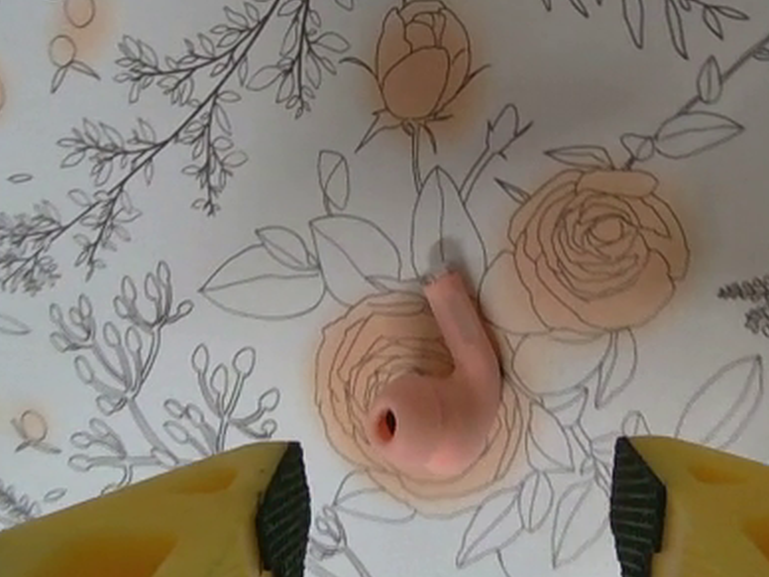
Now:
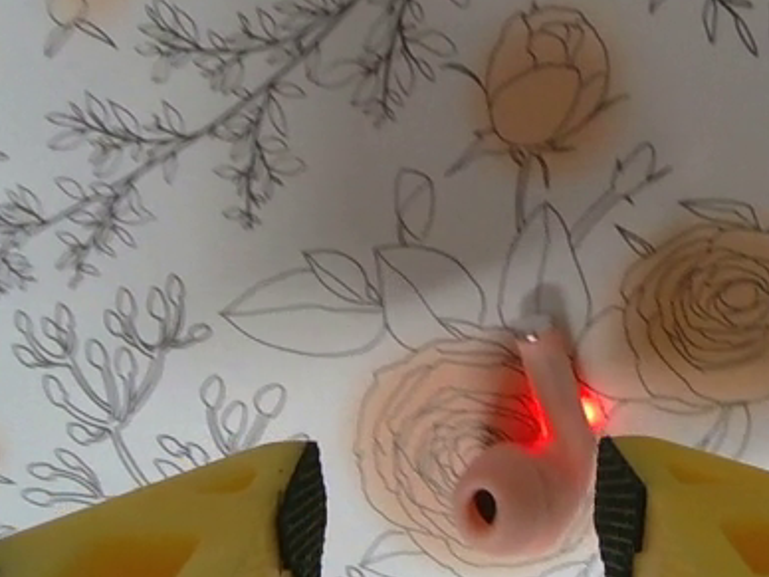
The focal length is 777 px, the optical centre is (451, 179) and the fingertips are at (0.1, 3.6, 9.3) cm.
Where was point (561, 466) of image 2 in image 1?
[475, 397]
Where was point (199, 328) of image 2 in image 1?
[184, 304]
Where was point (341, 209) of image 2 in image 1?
[279, 190]
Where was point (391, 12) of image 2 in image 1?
[296, 22]
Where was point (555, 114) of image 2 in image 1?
[434, 89]
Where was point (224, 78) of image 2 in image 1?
[180, 93]
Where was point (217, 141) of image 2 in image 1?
[180, 145]
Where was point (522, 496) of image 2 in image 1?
[454, 430]
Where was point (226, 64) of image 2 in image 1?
[181, 81]
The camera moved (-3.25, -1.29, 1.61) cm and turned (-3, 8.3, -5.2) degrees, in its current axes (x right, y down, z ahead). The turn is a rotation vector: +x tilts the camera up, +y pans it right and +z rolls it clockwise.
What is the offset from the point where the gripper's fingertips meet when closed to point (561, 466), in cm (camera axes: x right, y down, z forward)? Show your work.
Same point in image 1: (475, 397)
Lens distortion: small
Corrected for the turn = (475, 397) rotated by (3, -8.3, 5.2) degrees = (345, 351)
Parallax in x = 345 − 561 = -216 px
Pixels from centre = 345 − 451 = -106 px
Depth = (focal length × move right − pixels from centre × move ahead) ÷ parallax = (777 × (-3.25) − (-106) × 1.61) ÷ (-216) = (-2525.25 − (-170.66)) ÷ (-216) = -2354.59 ÷ (-216) = 10.9 cm
Right of the camera = (x − centre x) × depth ÷ focal length = (561 − 451) × 10.9 ÷ 777 = 1.5 cm
Down from the camera = (y − centre y) × depth ÷ focal length = (466 − 179) × 10.9 ÷ 777 = 4.0 cm
From the fingertips = (right, down, depth) − fingertips = (1.5, 4.0, 10.9) − (0.1, 3.6, 9.3) = (1.4, 0.4, 1.6) cm
Between the fingers? maybe
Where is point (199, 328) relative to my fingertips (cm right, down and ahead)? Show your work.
Same point in image 1: (184, 304)
Lens distortion: small
Corrected for the turn = (184, 304) rotated by (3, -8.3, 5.2) degrees = (44, 238)
Parallax in x = 44 − 199 = -155 px
Pixels from centre = 44 − 451 = -407 px
Depth = (focal length × move right − pixels from centre × move ahead) ÷ parallax = (777 × (-3.25) − (-407) × 1.61) ÷ (-155) = (-2525.25 − (-655.27)) ÷ (-155) = -1869.98 ÷ (-155) = 12.1 cm
Right of the camera = (x − centre x) × depth ÷ focal length = (199 − 451) × 12.1 ÷ 777 = -3.9 cm
Down from the camera = (y − centre y) × depth ÷ focal length = (328 − 179) × 12.1 ÷ 777 = 2.3 cm
From the fingertips = (right, down, depth) − fingertips = (-3.9, 2.3, 12.1) − (0.1, 3.6, 9.3) = (-4.0, -1.3, 2.8) cm
Between the fingers? no
